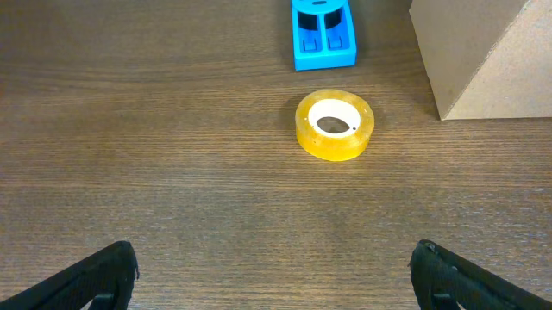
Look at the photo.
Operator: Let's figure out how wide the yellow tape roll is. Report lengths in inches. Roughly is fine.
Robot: 2 inches
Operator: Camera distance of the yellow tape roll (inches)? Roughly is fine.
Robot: 8 inches
